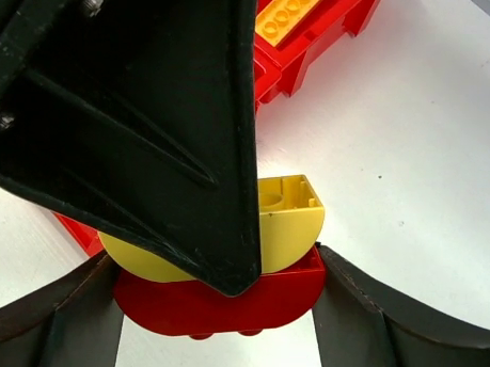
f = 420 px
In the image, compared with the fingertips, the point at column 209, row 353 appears lower.
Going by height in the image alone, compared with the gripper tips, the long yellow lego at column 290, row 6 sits higher.
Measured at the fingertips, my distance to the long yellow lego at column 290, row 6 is 30.4 centimeters.
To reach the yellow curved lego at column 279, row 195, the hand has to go right.
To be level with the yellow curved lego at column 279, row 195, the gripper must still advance 0.9 centimeters.
